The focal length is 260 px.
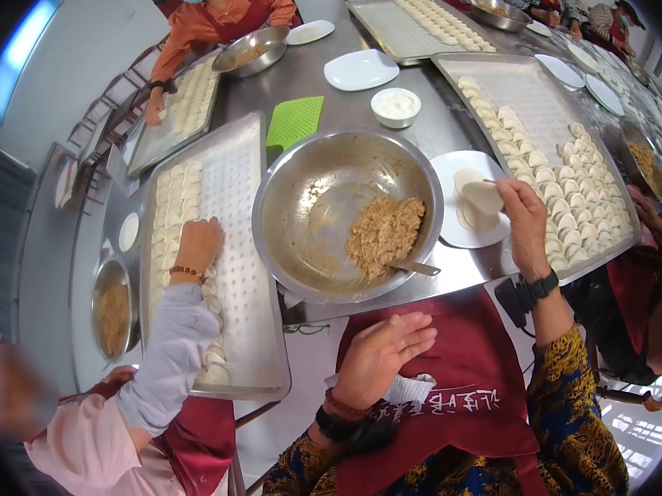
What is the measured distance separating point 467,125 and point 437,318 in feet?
1.425

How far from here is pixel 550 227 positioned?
33.4cm

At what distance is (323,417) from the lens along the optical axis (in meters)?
0.266

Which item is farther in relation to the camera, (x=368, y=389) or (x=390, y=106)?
(x=390, y=106)

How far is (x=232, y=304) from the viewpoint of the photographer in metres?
0.444

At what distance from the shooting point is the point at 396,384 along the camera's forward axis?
0.322m

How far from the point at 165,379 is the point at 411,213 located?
419 millimetres

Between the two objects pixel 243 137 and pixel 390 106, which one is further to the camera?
pixel 243 137

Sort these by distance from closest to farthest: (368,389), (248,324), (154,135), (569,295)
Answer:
(368,389)
(248,324)
(569,295)
(154,135)

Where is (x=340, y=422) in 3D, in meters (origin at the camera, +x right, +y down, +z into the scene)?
(0.011, 0.213, 0.258)

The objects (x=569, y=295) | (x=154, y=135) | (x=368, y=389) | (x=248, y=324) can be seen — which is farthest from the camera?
(x=154, y=135)

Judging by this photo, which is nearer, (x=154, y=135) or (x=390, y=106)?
(x=390, y=106)

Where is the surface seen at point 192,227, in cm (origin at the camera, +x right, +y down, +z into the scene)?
(-24.6, -3.6, 40.2)

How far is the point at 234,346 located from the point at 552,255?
23.48 inches

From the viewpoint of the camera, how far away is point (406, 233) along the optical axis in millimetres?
367

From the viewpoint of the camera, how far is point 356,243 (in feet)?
1.353

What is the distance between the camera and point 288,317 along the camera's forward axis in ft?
1.517

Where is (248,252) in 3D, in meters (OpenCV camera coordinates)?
(-0.157, 0.008, 0.465)

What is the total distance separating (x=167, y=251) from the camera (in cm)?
51.3

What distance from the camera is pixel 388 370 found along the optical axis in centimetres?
30.1

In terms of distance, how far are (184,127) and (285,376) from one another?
0.767 m

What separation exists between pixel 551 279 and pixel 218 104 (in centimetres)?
94.8

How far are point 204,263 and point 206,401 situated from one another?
15.29 inches
